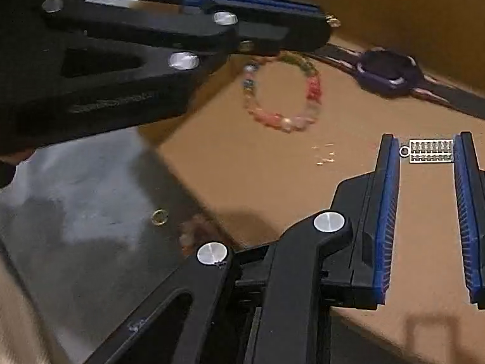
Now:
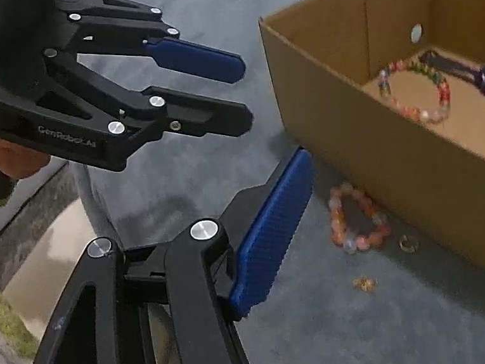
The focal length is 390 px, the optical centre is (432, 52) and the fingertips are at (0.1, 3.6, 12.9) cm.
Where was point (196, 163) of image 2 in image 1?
[69, 193]
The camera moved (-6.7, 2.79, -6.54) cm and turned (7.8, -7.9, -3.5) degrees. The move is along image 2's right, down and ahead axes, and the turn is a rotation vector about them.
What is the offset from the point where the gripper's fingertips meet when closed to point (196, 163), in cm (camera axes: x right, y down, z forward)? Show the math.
In image 1: (69, 193)
Lens distortion: too large to triangulate
Depth by eye: about 27.6 cm
Right of the camera: about -20.0 cm
Down from the camera: about 9.4 cm
From the fingertips = (right, down, depth) - fingertips = (-20.0, 9.4, 27.6) - (0.1, 3.6, 12.9) = (-20.1, 5.8, 14.7) cm
Would closing now pinch that exact spot? no
